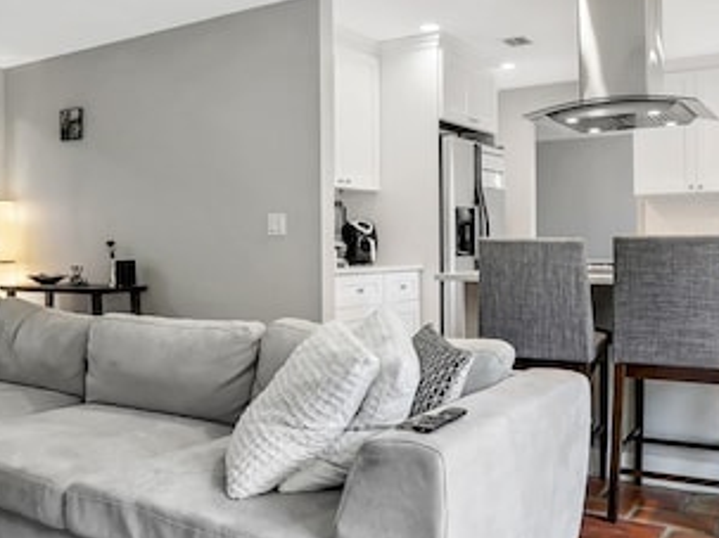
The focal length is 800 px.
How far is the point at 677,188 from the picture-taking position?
6.15 metres

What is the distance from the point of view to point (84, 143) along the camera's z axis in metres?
5.61

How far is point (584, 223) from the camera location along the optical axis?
25.4 feet

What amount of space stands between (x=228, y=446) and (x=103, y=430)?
677mm

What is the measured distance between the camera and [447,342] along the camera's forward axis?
2286mm

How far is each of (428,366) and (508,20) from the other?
3.43 metres

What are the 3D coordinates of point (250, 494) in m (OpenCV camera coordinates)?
(-0.27, 0.55, 1.95)

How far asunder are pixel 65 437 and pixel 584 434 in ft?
5.29

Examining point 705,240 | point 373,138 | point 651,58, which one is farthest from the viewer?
point 373,138

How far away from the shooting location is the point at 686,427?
340cm

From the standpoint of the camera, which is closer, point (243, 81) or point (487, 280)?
point (487, 280)

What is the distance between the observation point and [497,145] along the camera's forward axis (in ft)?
21.0

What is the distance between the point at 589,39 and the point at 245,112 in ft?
6.56

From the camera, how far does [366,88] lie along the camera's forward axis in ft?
17.8

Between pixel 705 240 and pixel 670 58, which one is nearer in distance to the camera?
pixel 705 240

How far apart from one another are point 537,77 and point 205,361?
4.72m

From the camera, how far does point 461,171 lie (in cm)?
551

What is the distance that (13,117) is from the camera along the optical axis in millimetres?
6123

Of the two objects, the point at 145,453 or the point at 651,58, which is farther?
the point at 651,58

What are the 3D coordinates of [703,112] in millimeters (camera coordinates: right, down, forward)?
(1680, -769, 3999)

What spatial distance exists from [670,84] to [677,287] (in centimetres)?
386

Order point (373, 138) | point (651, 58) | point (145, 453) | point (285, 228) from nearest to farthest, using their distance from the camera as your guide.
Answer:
1. point (145, 453)
2. point (651, 58)
3. point (285, 228)
4. point (373, 138)

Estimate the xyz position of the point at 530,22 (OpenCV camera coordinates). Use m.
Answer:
(1.06, -1.54, 5.05)
